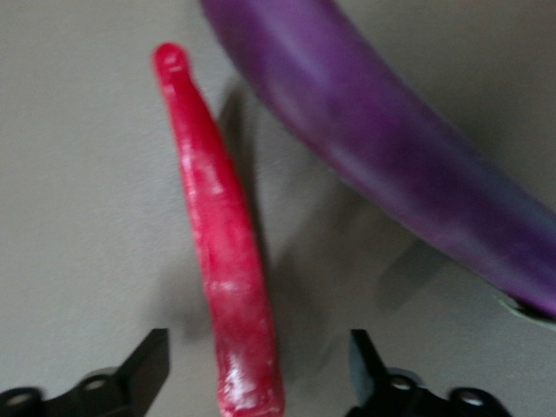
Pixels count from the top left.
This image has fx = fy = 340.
Question: From the camera's view, which side of the gripper, left or right, is the same side the eggplant at [391, 148] is on? Format: JSON
Answer: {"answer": "right"}

Question: Does nudging the eggplant at [391, 148] on its left side, as the camera sees it, move it farther or closer, relative to the chili at [222, 235]? Format: JSON
Answer: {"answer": "farther"}

Question: If you slide a sheet of paper down over the printed photo from its top edge, which of the eggplant at [391, 148] or the chili at [222, 235] gets hidden first? Format: JSON
Answer: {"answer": "the eggplant"}

